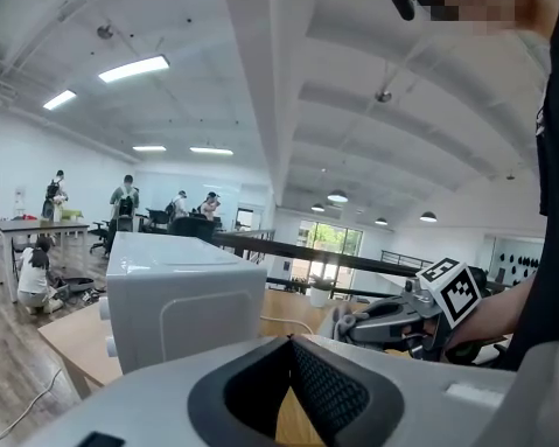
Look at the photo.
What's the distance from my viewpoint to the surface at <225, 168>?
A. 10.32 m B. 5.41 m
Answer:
B
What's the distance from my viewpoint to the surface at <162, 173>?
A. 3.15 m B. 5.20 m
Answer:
B
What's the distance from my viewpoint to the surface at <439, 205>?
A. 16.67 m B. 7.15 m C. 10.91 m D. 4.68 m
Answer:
D
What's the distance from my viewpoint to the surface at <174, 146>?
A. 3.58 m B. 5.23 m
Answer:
B
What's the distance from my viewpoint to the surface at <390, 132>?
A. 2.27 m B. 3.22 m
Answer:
B
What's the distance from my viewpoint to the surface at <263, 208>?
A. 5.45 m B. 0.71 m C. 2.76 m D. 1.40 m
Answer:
A
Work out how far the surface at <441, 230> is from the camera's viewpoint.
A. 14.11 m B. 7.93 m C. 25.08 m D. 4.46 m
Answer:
D
